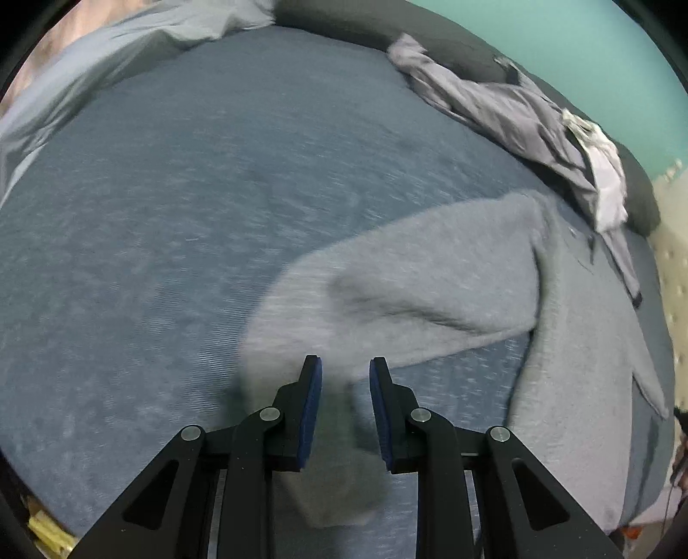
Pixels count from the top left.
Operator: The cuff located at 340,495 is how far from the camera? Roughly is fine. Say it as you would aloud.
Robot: Fourteen centimetres
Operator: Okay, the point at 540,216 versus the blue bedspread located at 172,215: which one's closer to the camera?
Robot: The blue bedspread located at 172,215
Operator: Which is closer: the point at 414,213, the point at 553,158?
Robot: The point at 414,213
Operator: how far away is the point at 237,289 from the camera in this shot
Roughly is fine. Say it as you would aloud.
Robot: Eighteen centimetres
